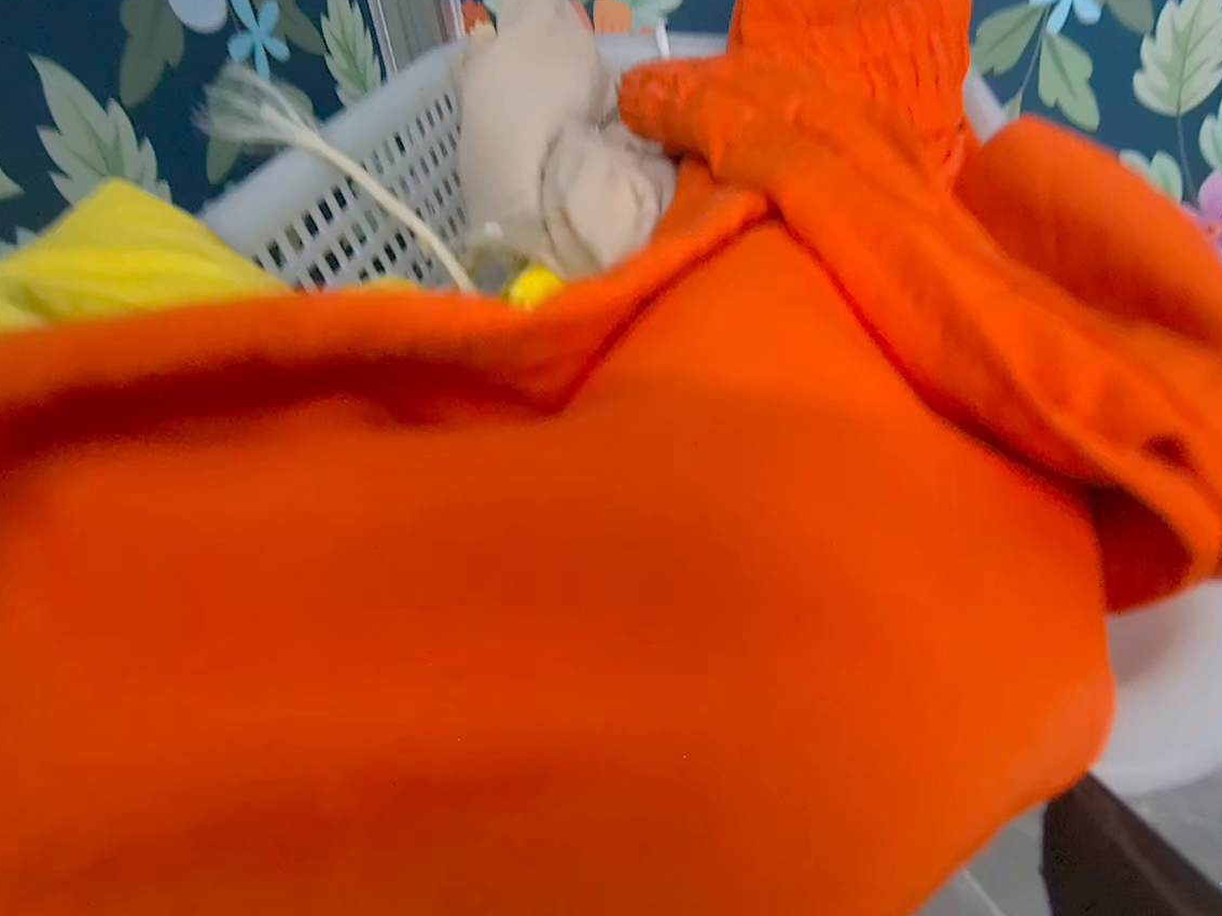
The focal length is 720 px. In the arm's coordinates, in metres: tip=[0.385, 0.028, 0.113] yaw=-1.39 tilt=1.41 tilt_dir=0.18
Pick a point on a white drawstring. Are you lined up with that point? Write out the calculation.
White drawstring: pixel (334, 156)
Going straight down, the gripper lands: below the picture
Error right in the picture ≈ -0.130 m
Error up in the picture ≈ 0.219 m
Picture right, in the arm's axes = (cos(yaw), sin(yaw)) = (cos(-1.39), sin(-1.39)) = (0.180, -0.984)
Picture up, in the arm's axes = (-sin(yaw), cos(yaw)) = (0.984, 0.180)
Move = error right * picture right + error up * picture up = -0.130 * (0.180, -0.984) + 0.219 * (0.984, 0.180) = (0.192, 0.167) m
New position = tip + move = (0.385, 0.028) + (0.192, 0.167) = (0.577, 0.195) m
Length of the move = sqrt(0.192^2 + 0.167^2) = 0.254 m
Lined up (within 0.02 m)? 0.254 >= 0.02, so no
